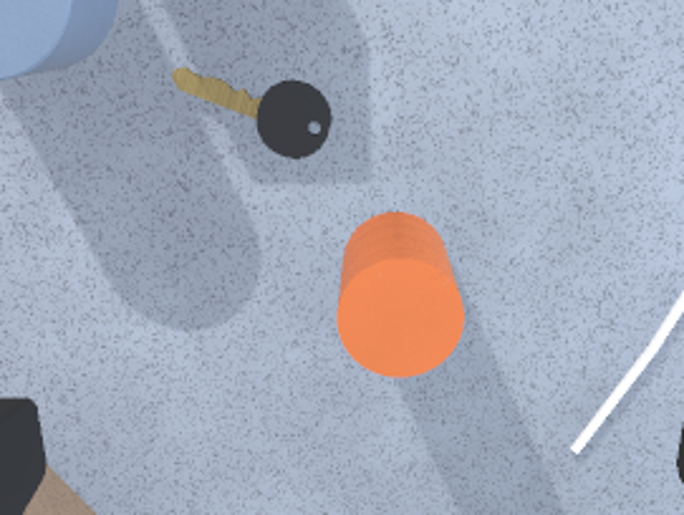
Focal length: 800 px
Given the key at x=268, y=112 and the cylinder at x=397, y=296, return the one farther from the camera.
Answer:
key
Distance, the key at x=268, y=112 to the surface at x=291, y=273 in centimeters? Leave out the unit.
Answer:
5.2
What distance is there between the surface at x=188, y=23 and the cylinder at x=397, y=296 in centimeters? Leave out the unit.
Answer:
10.5
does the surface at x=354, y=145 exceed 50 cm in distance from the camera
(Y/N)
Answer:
N.
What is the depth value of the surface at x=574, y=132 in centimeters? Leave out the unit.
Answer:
25.6
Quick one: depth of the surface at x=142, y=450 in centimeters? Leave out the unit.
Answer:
29.2
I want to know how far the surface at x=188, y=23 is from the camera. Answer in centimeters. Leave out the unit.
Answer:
25.1
